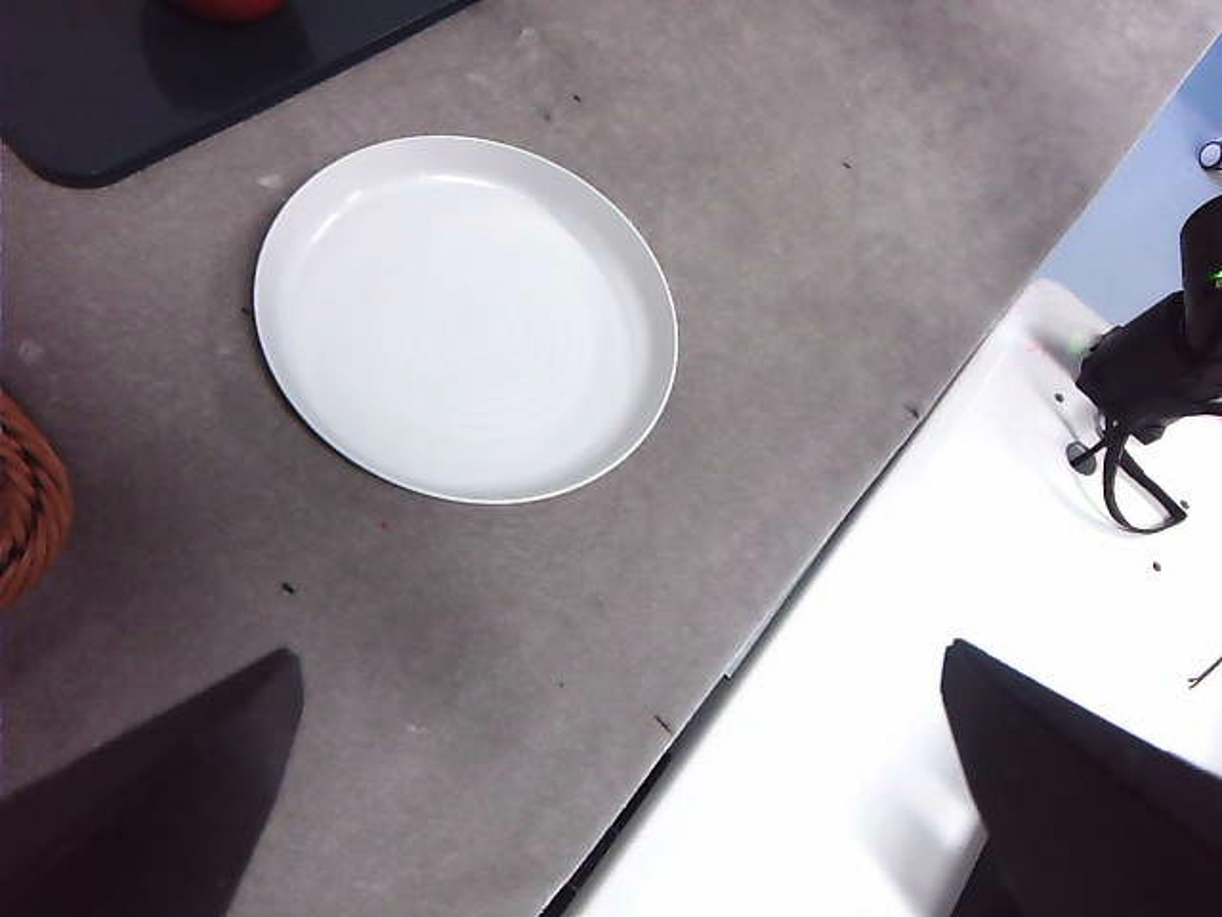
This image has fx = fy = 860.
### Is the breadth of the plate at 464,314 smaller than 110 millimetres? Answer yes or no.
No.

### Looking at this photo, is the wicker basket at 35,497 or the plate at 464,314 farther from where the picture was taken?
The plate.

